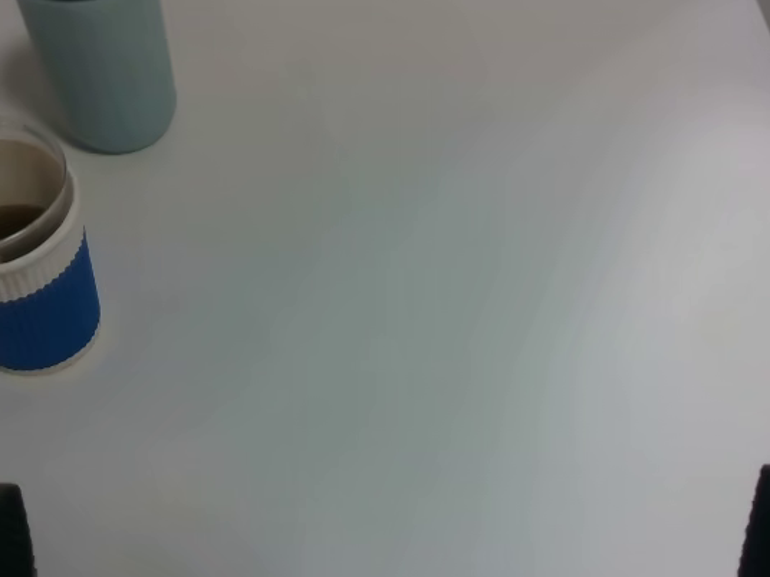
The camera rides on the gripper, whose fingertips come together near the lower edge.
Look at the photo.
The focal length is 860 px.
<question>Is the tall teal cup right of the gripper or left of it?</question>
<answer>left</answer>
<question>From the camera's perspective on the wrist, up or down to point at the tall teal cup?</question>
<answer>up</answer>
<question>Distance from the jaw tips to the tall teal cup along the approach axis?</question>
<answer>32.1 cm</answer>
